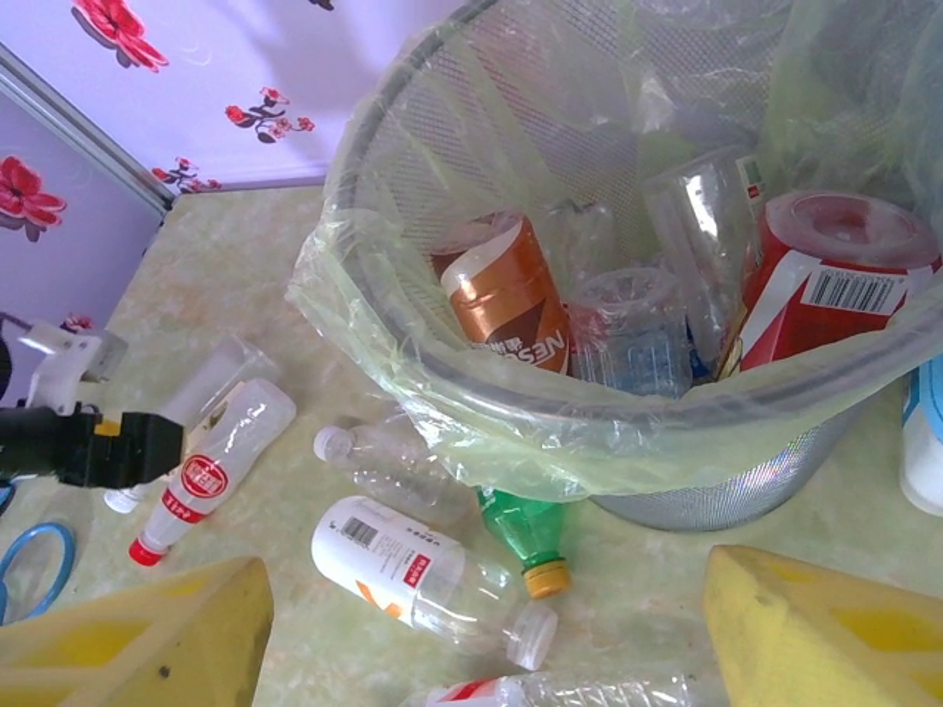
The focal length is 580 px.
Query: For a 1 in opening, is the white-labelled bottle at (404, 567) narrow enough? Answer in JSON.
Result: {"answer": false}
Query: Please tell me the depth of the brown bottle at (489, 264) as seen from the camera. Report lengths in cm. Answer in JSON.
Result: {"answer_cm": 26.5}
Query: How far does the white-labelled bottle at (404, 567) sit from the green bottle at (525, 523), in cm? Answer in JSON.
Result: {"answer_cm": 8.9}
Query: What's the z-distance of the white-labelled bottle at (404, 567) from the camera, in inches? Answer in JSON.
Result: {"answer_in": 15.6}
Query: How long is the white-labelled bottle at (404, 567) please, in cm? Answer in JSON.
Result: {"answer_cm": 18.6}
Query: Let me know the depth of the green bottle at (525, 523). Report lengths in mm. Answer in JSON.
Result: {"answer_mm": 398}
